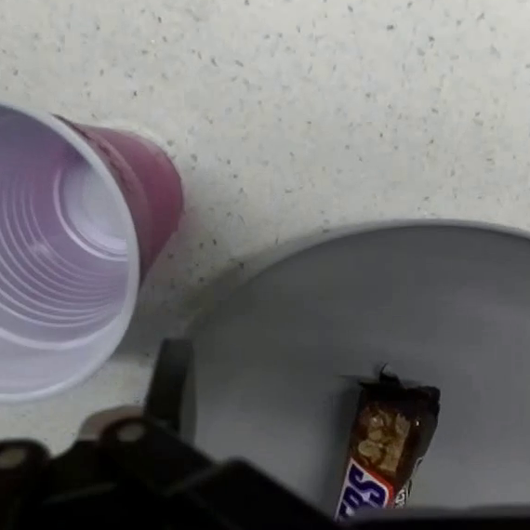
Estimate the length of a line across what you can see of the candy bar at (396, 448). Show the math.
Actual size ~ 3.2 cm
Endpoints: (349, 439), (424, 454)
Apparent size = sqrt((424 - 349)**2 + (454 - 439)**2) = 76 px
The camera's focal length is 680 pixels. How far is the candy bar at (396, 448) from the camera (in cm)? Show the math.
Depth = focal length * actual size / apparent size = 680 * 3.2 / 76 = 28.6 cm
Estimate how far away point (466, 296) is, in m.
0.290
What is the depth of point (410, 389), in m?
0.291
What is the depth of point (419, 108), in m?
0.275
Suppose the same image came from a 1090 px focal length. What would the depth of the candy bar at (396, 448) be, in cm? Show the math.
Depth = focal length * actual size / apparent size = 1090 * 3.2 / 76 = 45.9 cm
